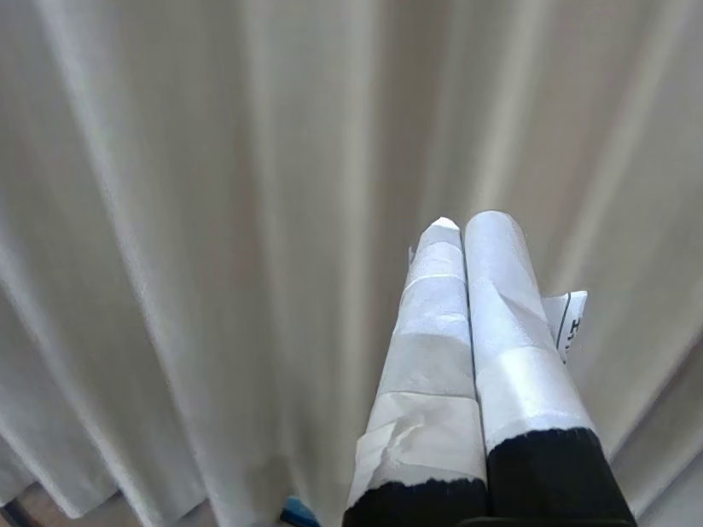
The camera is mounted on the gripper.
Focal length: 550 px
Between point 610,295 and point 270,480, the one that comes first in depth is point 610,295.
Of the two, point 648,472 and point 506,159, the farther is point 648,472.
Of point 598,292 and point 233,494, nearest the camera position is point 598,292.
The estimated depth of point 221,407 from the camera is 83 cm.
